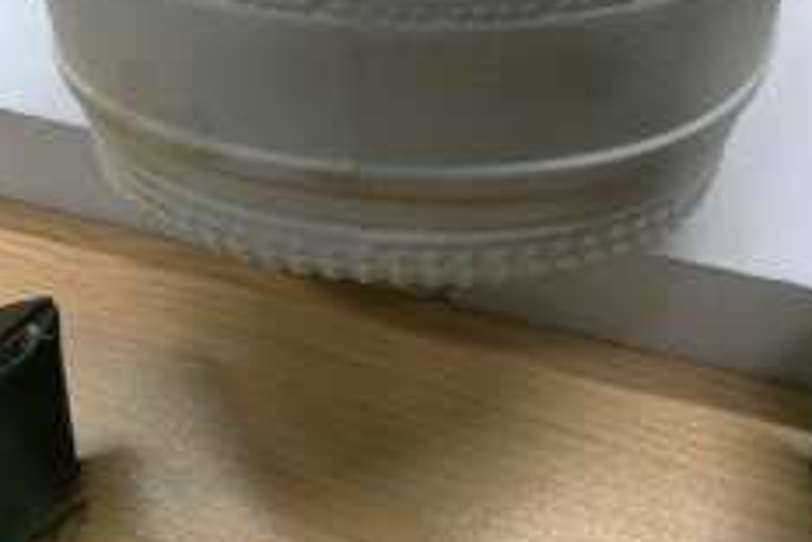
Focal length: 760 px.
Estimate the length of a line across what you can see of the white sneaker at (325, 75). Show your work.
Actual span ~ 6.9 cm
Edge pixels: (64, 75), (761, 75)
Span in the image = 761 - 64 = 697 px
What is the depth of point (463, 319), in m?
0.112
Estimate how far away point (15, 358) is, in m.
0.075
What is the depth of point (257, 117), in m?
0.065
